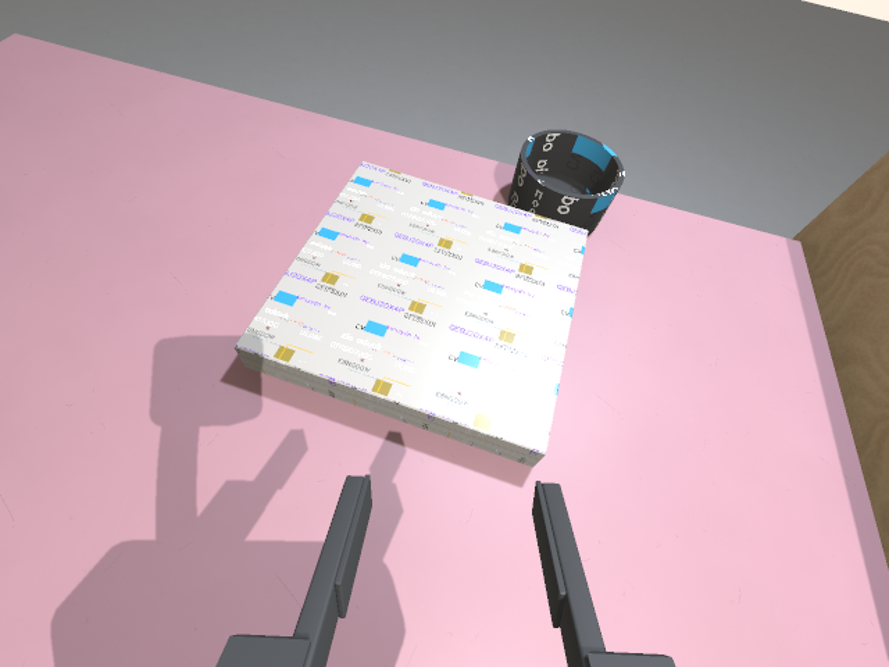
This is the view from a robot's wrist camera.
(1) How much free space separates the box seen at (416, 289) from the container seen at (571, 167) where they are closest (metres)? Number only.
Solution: 0.005
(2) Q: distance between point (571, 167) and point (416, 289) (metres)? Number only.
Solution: 0.216
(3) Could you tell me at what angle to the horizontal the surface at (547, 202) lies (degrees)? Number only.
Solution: 89
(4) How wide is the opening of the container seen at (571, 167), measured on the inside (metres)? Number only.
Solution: 0.080
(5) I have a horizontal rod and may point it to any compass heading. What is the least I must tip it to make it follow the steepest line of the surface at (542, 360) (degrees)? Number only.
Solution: 0
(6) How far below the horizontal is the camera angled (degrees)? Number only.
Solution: 57
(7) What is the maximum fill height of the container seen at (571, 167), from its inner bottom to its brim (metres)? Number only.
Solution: 0.041
